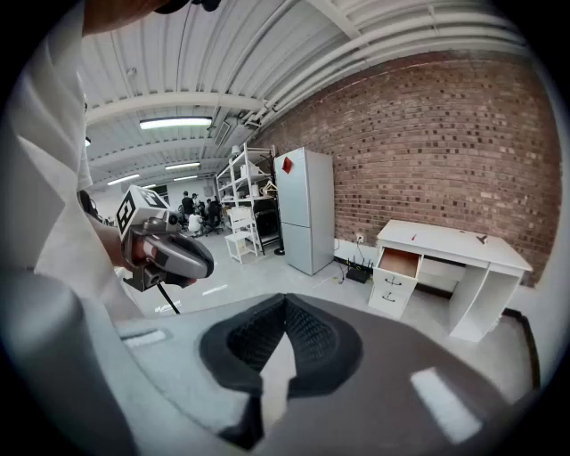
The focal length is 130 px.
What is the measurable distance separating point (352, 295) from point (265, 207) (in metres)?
1.987

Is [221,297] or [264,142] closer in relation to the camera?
[221,297]

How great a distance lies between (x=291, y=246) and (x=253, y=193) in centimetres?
153.0

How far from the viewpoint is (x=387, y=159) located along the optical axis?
45.34 inches

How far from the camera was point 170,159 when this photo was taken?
3824 mm

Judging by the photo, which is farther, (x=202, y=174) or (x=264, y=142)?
(x=202, y=174)

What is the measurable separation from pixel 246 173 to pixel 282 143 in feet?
3.017

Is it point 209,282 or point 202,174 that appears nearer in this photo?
point 209,282

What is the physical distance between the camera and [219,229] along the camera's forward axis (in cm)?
429.7

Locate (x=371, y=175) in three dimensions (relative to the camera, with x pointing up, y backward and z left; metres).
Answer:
(0.601, -1.341, -1.000)

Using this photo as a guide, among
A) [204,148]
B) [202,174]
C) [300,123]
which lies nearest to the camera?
[300,123]

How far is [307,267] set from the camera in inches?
66.77

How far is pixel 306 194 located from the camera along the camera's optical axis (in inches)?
55.87

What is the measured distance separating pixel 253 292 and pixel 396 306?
59.07 inches

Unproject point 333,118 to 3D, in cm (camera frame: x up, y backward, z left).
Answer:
(146.9, -147.6, -65.4)

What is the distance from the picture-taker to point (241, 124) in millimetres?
2426

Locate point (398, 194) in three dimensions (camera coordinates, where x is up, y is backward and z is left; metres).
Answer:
(0.345, -1.163, -1.207)

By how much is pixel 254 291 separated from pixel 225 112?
345.1cm

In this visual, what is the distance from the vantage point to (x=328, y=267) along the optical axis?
6.071 feet

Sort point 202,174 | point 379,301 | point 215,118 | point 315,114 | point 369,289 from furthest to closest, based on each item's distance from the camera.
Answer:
point 202,174
point 215,118
point 315,114
point 369,289
point 379,301

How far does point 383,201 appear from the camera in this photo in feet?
4.310

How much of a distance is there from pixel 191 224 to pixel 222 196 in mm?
1516

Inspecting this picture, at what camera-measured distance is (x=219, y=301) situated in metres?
1.352
